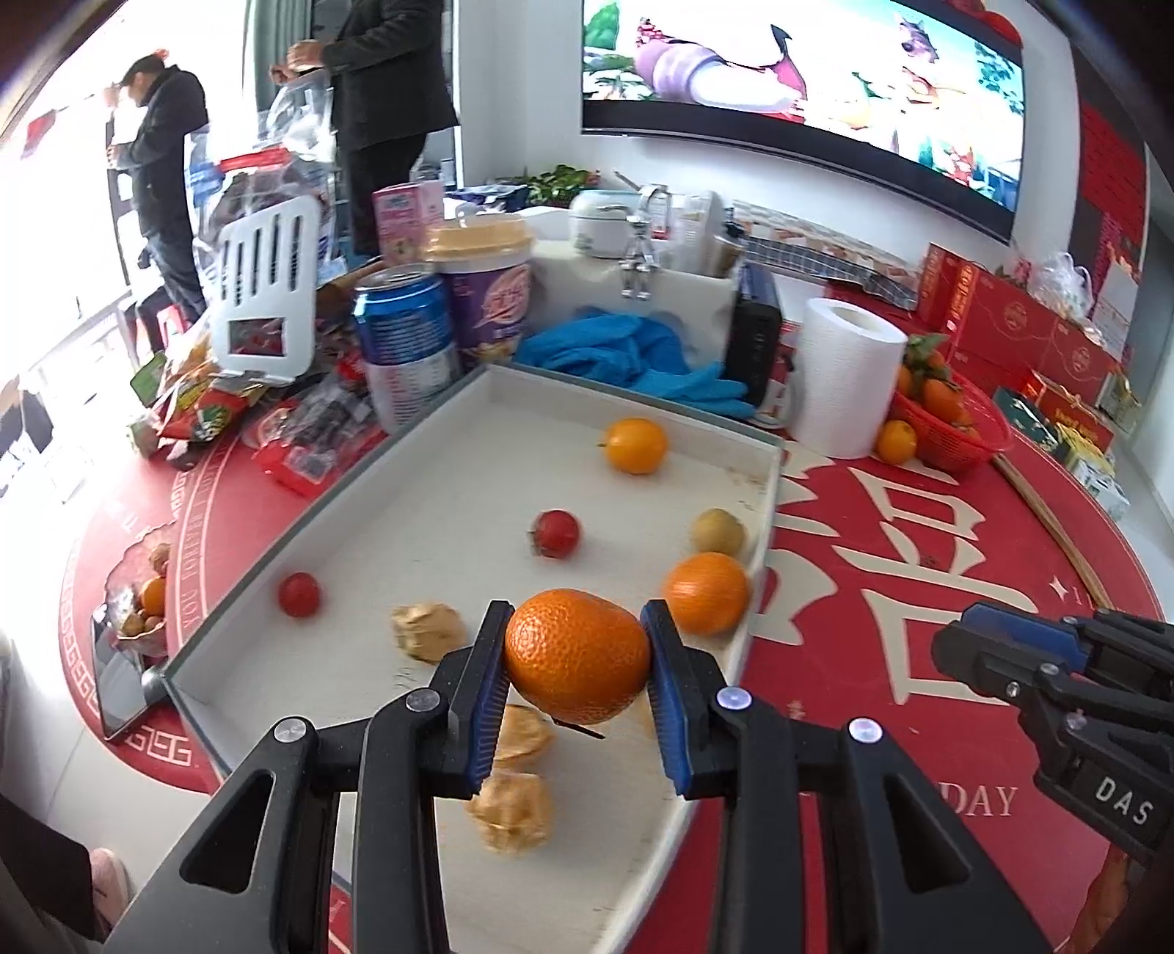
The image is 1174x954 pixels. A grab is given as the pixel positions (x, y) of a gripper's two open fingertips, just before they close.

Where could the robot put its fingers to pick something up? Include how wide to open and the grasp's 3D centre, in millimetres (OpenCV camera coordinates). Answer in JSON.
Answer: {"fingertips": [[510, 547], [600, 546]], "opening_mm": 45, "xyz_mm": [-10, 22, 223]}

